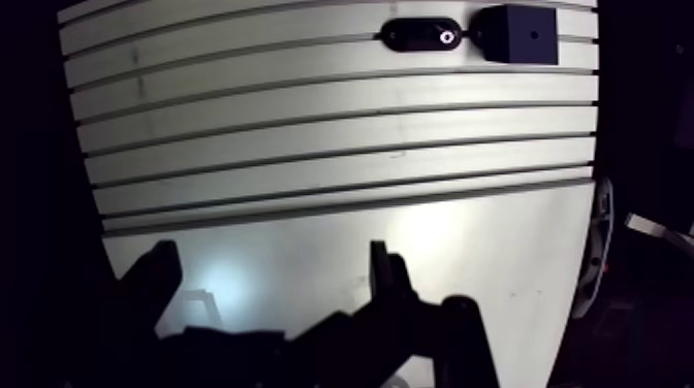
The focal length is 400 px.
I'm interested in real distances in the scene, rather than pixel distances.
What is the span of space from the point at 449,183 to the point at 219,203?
329mm

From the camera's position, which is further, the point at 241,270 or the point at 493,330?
the point at 493,330

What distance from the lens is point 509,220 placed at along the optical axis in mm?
572

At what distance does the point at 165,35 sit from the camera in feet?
1.460

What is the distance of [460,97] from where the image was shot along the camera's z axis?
0.506 metres

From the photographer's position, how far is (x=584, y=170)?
0.561m

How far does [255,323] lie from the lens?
1.985 feet

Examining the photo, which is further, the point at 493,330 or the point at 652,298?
the point at 652,298

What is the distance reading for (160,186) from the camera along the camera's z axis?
0.522m

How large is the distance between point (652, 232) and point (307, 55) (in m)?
2.297

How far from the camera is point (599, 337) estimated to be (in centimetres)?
208.4

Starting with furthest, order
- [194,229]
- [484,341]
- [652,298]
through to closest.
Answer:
[652,298], [194,229], [484,341]

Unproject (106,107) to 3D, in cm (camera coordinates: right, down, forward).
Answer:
(-33.0, -13.6, 47.1)

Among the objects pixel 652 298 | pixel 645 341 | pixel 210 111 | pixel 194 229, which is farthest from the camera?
pixel 645 341

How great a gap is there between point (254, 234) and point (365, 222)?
0.156 meters

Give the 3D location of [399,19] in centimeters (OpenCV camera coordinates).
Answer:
(7.2, -23.6, 46.0)

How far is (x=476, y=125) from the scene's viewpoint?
52.3cm

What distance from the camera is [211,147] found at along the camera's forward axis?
0.508 meters

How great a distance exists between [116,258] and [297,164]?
0.327m

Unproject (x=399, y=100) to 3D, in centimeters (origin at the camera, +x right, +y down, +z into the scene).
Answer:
(7.4, -13.6, 50.3)

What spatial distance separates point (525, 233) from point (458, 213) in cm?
13.0

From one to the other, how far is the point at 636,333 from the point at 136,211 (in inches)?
119.01

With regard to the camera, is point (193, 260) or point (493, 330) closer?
point (193, 260)
